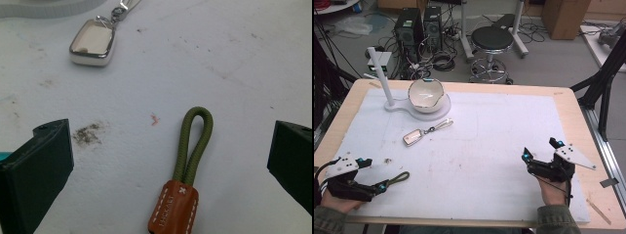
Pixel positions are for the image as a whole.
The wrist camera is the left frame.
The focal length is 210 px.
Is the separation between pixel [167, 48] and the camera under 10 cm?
Nope
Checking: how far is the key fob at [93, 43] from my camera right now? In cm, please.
About 21.3 cm
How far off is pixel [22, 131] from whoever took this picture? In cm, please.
About 16.1 cm
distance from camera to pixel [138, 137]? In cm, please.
About 16.6 cm
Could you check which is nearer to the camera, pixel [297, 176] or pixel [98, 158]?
Pixel [297, 176]
